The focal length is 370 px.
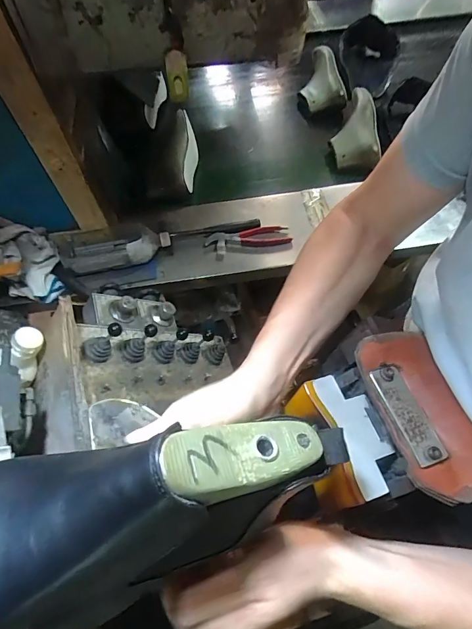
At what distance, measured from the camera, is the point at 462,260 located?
307 mm

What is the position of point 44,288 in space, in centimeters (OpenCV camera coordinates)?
(-39.7, -5.4, 77.8)

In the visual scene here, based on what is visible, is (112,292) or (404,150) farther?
(112,292)

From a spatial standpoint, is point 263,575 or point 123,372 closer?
point 263,575

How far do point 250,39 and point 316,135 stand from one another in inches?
25.77

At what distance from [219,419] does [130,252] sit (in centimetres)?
59.9

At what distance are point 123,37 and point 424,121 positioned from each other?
458 millimetres

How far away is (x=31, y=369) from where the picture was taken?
602 mm

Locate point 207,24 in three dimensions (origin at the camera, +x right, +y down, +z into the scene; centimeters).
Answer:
(-4.1, -41.7, 54.2)

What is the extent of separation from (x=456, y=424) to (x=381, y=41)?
151.9 cm

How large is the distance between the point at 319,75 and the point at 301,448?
1336 mm

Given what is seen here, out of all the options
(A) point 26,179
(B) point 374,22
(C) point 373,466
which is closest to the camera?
(C) point 373,466

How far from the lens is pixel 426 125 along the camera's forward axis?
30.3 centimetres

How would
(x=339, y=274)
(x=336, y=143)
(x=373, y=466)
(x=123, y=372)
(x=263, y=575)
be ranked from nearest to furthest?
(x=263, y=575) < (x=373, y=466) < (x=339, y=274) < (x=123, y=372) < (x=336, y=143)

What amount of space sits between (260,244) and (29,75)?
528mm

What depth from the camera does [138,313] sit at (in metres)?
0.728

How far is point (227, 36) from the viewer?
0.569 metres

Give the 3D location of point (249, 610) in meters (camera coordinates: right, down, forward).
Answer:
(0.009, 0.198, 0.248)

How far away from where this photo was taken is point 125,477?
7.32 inches

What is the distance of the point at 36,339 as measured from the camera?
0.562 metres

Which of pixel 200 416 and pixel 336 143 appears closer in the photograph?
pixel 200 416

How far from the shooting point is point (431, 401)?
322mm

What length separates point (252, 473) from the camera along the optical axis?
0.199 m
